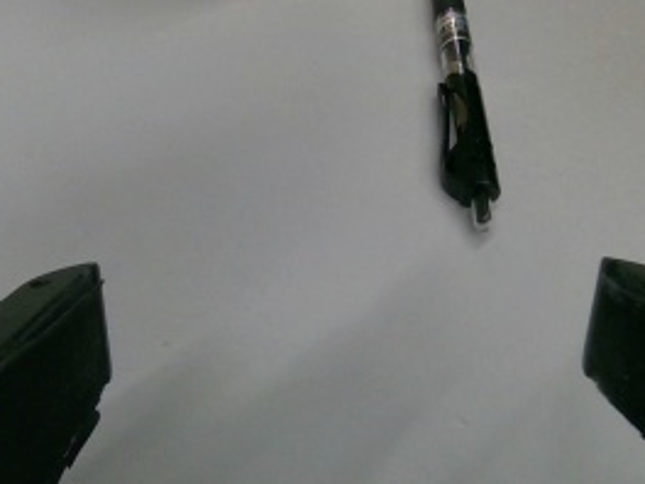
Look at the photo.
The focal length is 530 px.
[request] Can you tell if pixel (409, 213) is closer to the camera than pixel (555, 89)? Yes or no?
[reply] Yes.
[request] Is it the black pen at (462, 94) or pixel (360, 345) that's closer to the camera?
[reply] Pixel (360, 345).
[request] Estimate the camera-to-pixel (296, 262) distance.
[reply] Around 0.142 metres.
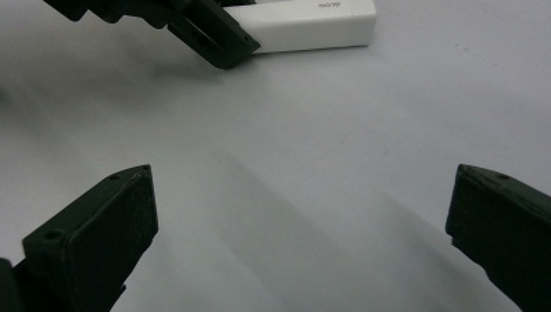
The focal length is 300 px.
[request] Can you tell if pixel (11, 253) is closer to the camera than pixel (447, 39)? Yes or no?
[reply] Yes.
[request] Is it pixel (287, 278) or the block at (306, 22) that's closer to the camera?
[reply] Pixel (287, 278).
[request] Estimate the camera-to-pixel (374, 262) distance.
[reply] Around 0.109 metres.
